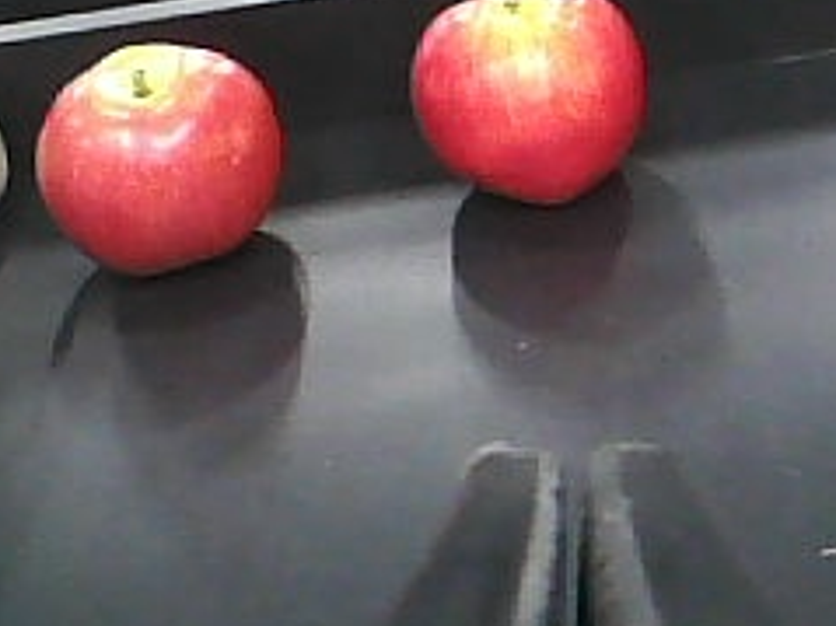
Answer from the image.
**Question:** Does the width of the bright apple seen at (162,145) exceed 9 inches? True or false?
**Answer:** False

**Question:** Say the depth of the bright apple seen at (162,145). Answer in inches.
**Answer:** 27.2

